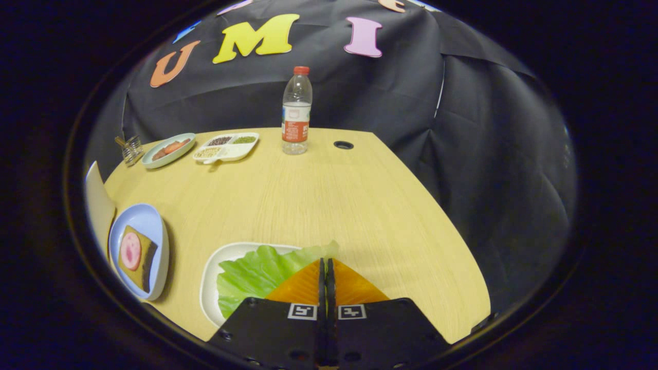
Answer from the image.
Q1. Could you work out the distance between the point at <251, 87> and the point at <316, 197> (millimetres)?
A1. approx. 622mm

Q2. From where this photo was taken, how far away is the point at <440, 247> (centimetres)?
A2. approx. 20.4cm

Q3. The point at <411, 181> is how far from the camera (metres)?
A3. approx. 0.347m

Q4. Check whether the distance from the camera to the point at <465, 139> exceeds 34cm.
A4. yes

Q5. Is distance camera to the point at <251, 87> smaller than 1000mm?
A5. yes

